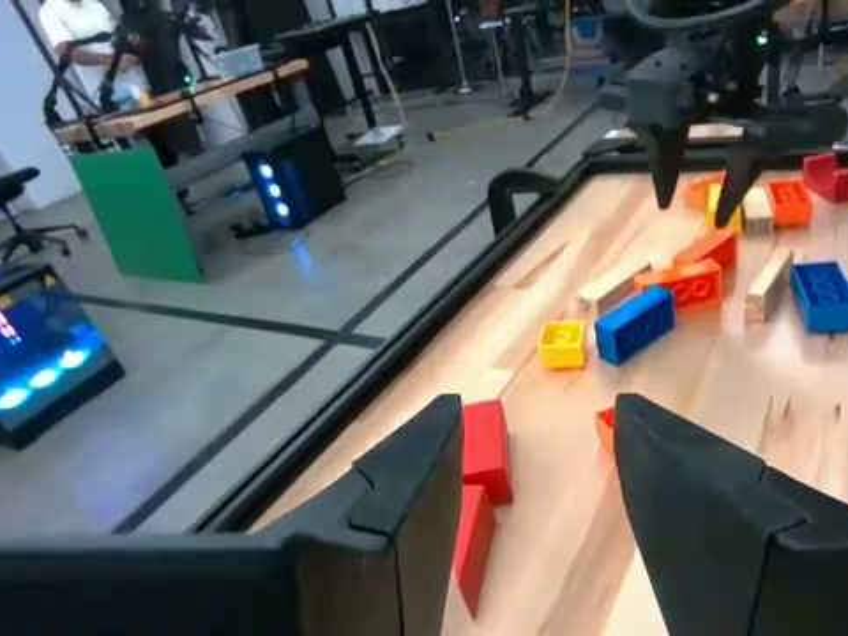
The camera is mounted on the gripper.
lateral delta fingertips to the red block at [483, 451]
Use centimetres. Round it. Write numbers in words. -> Left by one centimetre
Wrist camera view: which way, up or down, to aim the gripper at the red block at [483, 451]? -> Down
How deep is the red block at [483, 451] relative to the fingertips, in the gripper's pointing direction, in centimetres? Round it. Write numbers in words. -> Nineteen centimetres
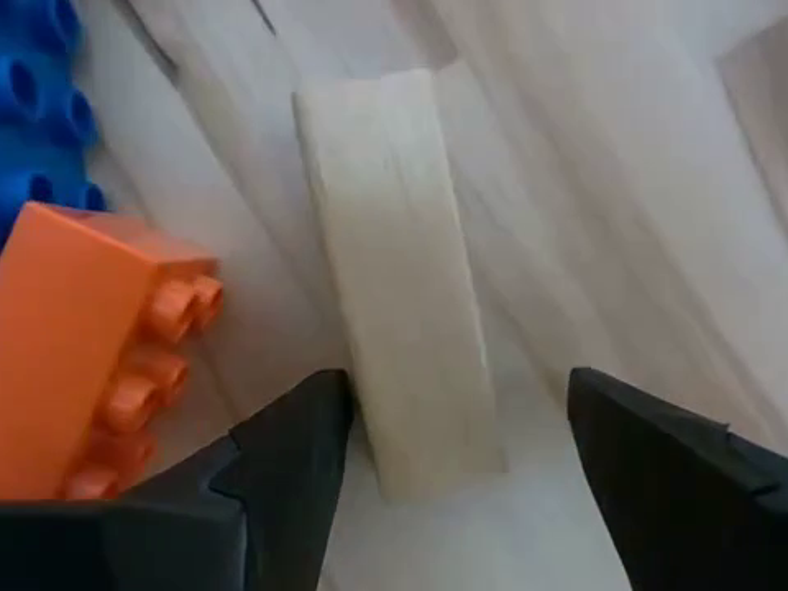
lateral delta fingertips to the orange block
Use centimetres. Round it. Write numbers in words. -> Left by six centimetres
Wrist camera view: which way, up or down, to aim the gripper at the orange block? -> Up
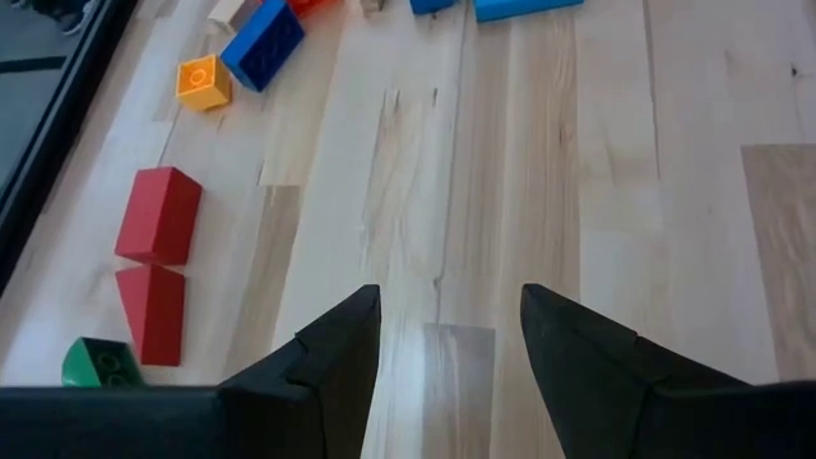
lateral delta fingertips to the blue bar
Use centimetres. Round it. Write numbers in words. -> Left by twelve centimetres
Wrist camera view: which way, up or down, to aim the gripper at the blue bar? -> Up
